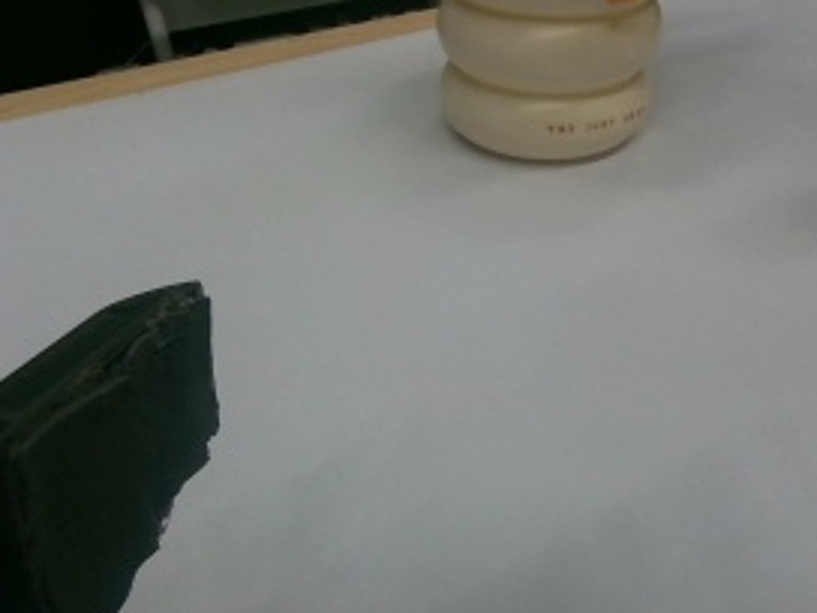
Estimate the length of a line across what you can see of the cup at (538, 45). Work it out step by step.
Real size ≈ 9.3 cm
Opposite edges: (443, 45), (656, 45)
Size in pixels = 656 − 443 = 213 px
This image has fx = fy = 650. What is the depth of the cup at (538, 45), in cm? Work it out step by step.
Distance from the camera = focal length × real size ÷ size in pixels = 650 × 9.3 ÷ 213 = 28.4 cm
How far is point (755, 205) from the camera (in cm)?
27.6
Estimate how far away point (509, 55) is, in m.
0.270
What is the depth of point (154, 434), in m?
0.077
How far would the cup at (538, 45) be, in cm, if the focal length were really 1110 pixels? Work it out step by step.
Distance from the camera = focal length × real size ÷ size in pixels = 1110 × 9.3 ÷ 213 = 48.5 cm
